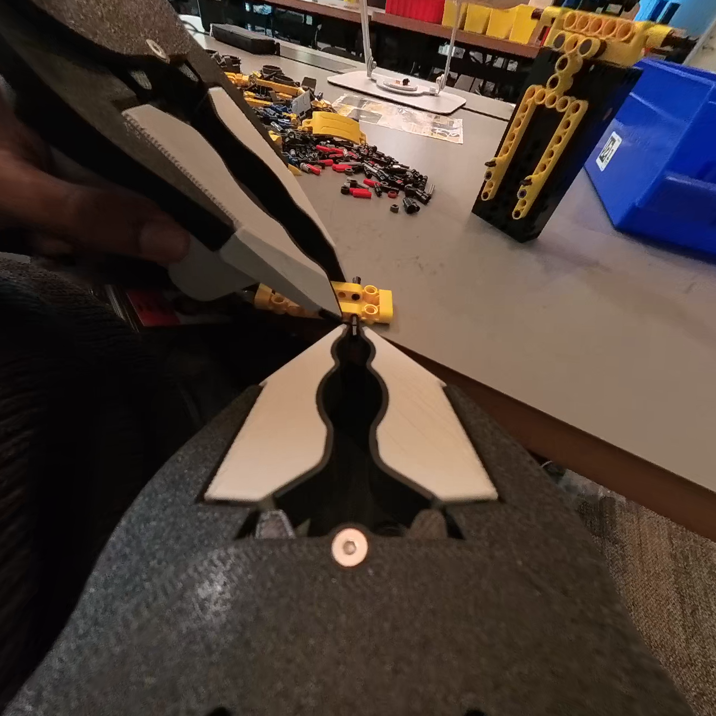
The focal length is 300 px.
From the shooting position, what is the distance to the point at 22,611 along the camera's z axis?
85 mm

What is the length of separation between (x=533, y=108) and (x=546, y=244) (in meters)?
0.096

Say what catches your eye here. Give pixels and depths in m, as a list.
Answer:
- blue bin (666, 155): 0.234 m

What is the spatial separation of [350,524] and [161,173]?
16.8 cm

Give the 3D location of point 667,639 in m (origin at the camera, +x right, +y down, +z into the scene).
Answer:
(0.720, 0.654, 0.698)

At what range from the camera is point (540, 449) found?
15.8 centimetres

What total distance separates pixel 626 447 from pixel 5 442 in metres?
0.242

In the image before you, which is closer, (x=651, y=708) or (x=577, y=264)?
(x=651, y=708)

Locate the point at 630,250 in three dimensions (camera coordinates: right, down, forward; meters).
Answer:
(0.238, -0.094, 0.262)

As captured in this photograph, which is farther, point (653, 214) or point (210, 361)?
point (653, 214)

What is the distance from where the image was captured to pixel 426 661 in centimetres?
4.0

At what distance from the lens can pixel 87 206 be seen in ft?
0.349

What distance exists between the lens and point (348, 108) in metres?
0.431

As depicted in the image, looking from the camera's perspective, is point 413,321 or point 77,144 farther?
point 413,321

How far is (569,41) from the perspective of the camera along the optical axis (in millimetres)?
167

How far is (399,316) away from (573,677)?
5.78 inches

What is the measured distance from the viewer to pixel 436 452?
0.243 feet

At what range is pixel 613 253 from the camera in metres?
0.257
